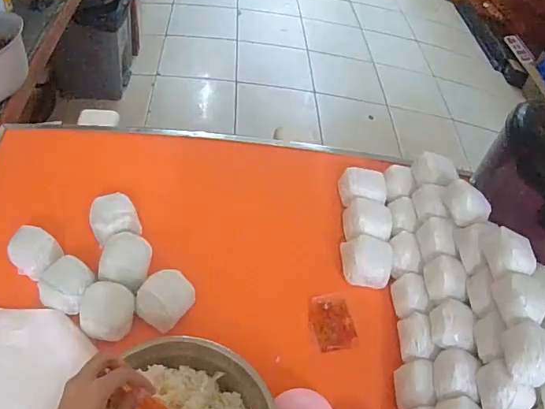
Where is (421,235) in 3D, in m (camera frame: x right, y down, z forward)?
(0.245, 0.043, 0.767)

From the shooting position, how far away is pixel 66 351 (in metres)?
0.565

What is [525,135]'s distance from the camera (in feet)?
2.441

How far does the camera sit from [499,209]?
0.756 m

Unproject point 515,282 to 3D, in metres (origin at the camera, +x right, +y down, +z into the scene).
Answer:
(0.344, 0.091, 0.608)

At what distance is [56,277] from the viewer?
61.8 centimetres

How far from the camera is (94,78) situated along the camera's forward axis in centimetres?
193.9

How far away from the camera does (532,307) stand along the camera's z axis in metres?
0.596

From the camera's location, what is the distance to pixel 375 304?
73.6 centimetres

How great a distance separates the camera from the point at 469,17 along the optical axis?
3246 mm

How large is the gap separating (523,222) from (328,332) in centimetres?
37.4

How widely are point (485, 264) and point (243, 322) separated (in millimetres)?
372

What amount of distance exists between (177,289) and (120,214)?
14.6 centimetres

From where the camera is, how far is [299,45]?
102.29 inches

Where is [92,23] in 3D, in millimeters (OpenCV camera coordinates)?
(-667, -742, 1738)
